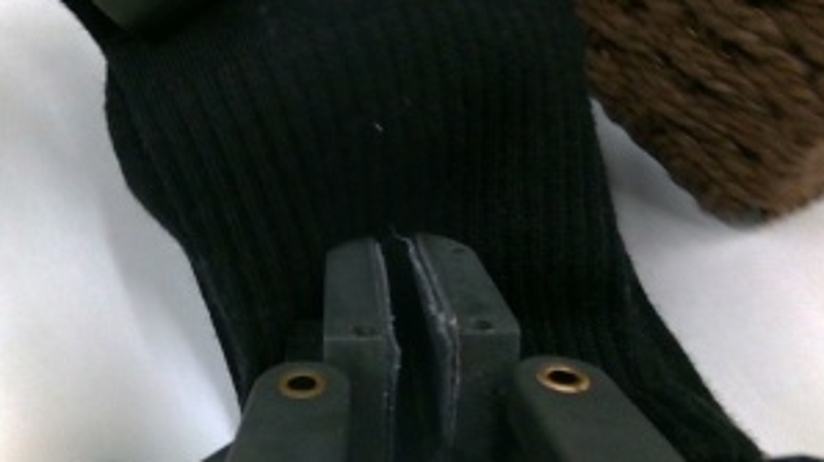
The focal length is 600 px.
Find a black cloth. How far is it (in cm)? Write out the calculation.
Location: (358, 106)
Edges: (203, 291), (592, 131)
Size in the image = sqrt((592 - 203)^2 + (291 - 131)^2) = 421 px
True size ≈ 6.3 cm
Depth = focal length * true size / size in the image = 600 * 6.3 / 421 = 9.0 cm
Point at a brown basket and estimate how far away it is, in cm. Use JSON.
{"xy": [756, 17], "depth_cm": 10.9}
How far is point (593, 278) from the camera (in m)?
0.089
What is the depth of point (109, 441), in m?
0.117
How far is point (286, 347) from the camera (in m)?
0.088
